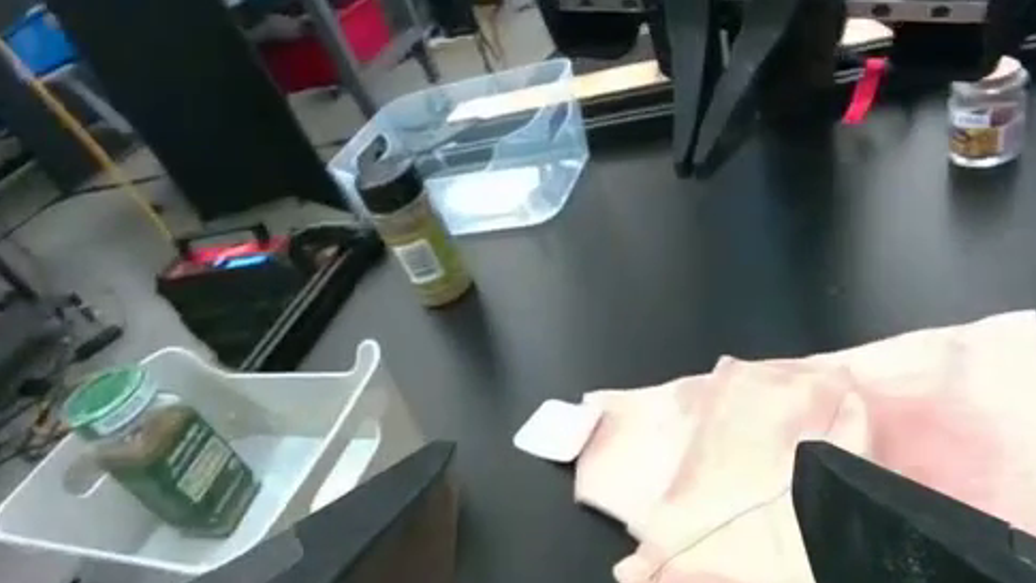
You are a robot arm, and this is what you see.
Measured along its longest side, the green-lidded jar located at (163, 451) is about 113 millimetres.
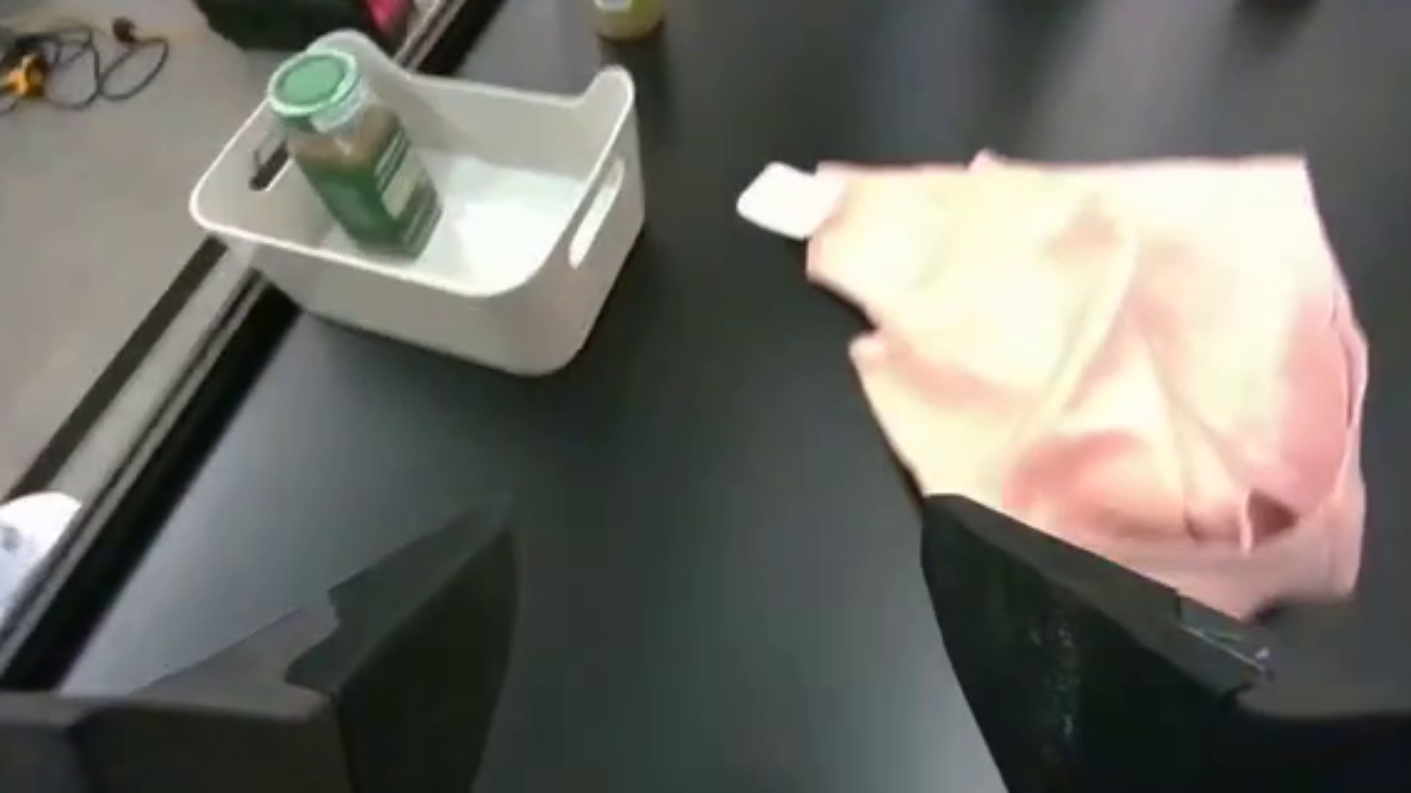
Measured along its longest side, the green-lidded spice jar located at (350, 144) is about 113 millimetres.
